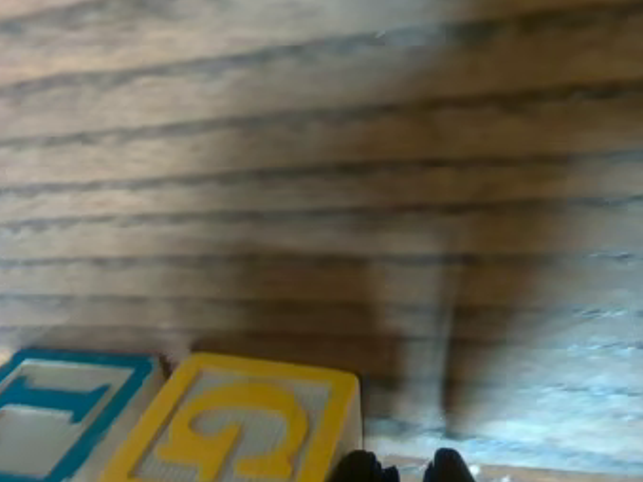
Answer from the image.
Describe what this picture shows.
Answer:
Two toy letter blocks, one with a yellow border and one with a blue border, sit at the lower left of a grooved wooden surface, with dark gripper tips at the bottom edge.
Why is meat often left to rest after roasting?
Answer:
Resting helps the meat hold on to its juices when it is cut.
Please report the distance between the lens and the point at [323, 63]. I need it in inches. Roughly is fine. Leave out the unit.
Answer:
3
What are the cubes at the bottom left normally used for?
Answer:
Children's play and learning letters
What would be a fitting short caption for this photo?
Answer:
Letter blocks on a wooden surface
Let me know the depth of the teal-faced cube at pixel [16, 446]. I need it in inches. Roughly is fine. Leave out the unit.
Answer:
4
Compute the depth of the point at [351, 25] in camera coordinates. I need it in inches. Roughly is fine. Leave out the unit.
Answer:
3
